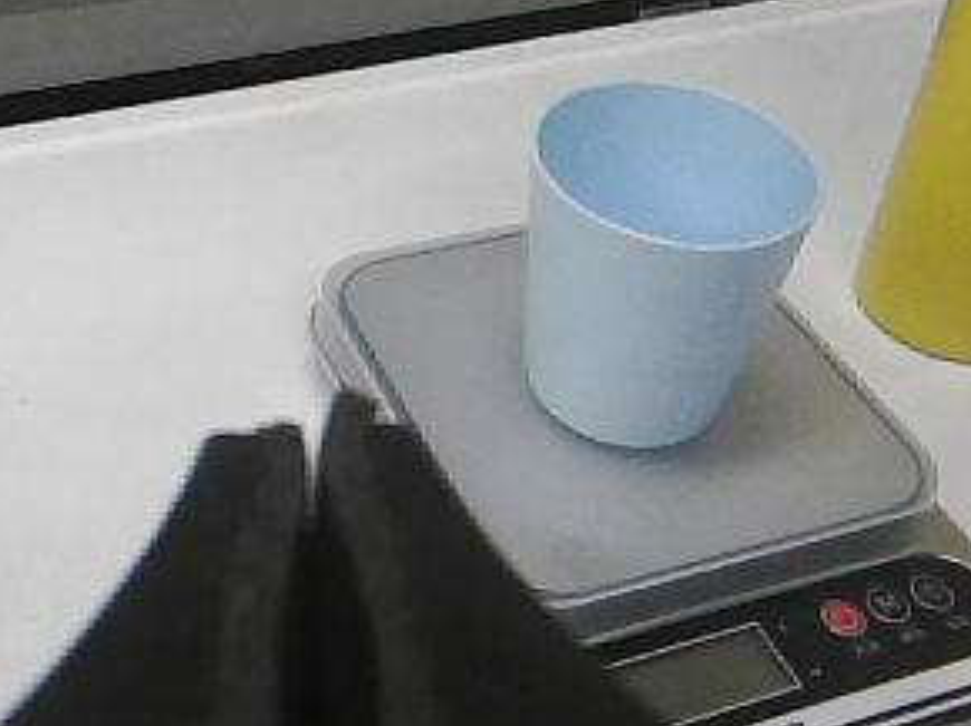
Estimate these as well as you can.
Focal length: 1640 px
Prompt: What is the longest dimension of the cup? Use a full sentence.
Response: The maximum extent of the cup is roughly 9.8 cm.

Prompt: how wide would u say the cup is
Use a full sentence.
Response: The cup measures 6.6 cm across.

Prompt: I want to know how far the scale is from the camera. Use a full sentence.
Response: The distance between the lens and the scale is 44.0 cm.

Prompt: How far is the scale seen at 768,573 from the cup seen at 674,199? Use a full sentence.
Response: As the crow flies, the scale seen at 768,573 to the cup seen at 674,199 is 10.3 cm.

